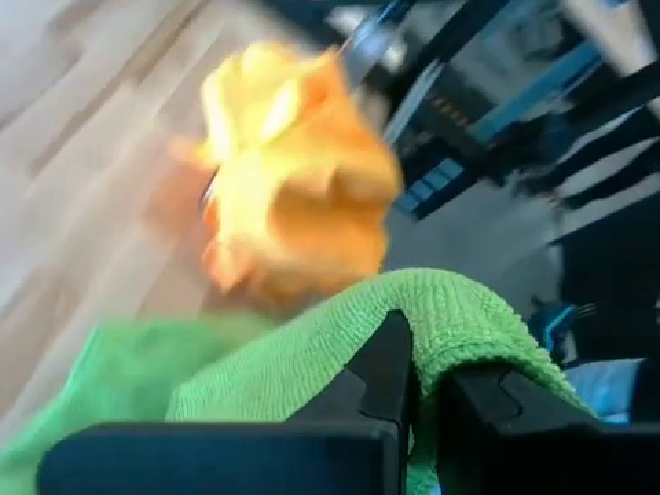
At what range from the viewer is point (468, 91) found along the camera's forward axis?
2.882 metres

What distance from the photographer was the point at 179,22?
1.951 ft

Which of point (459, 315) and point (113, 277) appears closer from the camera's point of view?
point (459, 315)

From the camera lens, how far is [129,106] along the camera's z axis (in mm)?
504

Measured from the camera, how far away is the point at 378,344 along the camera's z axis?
84 millimetres

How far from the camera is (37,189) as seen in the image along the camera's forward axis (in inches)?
16.52

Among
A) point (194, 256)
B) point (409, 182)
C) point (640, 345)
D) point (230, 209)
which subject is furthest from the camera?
point (640, 345)

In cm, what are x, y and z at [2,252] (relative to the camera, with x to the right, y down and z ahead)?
(-26.4, 0.4, 38.5)

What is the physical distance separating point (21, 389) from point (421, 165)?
2.294 feet

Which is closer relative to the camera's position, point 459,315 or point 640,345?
point 459,315

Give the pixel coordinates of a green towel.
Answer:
(301, 352)

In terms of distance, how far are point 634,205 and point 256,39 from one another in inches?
97.49

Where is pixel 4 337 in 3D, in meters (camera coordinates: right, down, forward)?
(-0.247, 0.069, 0.363)

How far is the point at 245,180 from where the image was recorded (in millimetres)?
324

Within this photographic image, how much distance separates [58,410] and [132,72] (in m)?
0.402

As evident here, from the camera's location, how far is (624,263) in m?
2.222

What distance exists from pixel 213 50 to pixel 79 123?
8.65 inches

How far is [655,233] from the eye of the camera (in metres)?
2.158
